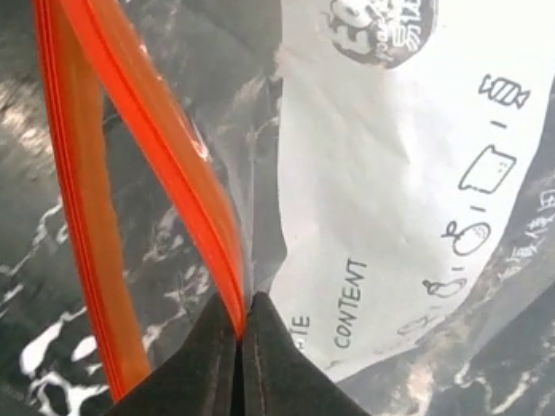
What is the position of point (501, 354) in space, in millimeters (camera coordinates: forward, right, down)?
(323, 103, 68)

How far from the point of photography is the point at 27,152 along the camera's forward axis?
246mm

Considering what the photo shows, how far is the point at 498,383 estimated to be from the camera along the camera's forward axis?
328mm

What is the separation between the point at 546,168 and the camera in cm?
29.0

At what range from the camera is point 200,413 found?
0.274 ft

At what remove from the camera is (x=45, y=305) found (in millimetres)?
266

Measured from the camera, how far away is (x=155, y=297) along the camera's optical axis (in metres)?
0.276

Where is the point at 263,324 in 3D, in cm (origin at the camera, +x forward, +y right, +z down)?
(12.2, -0.2, 2.1)

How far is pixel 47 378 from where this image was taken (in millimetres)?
276

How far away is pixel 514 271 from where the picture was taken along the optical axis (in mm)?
308

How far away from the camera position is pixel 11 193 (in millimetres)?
250

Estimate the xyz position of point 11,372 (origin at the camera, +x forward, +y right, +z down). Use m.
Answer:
(0.272, -0.107, 0.066)
